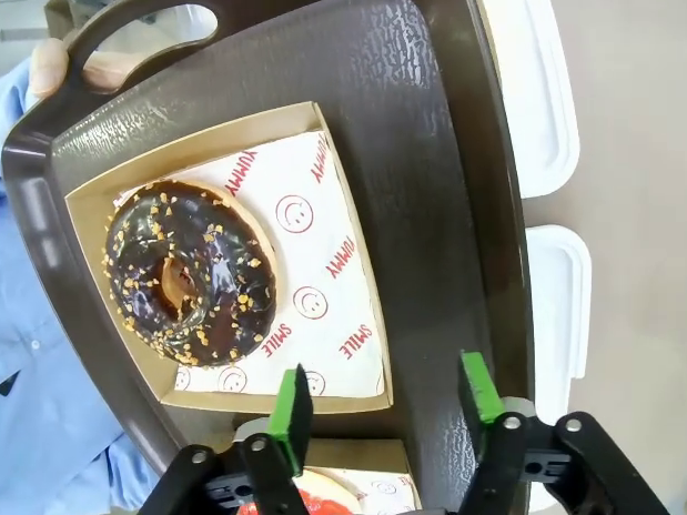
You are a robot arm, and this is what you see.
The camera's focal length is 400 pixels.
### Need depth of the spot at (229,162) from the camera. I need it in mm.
around 144 mm

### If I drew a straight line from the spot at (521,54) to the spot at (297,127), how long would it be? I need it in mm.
around 260 mm

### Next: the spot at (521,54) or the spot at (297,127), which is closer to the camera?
the spot at (297,127)

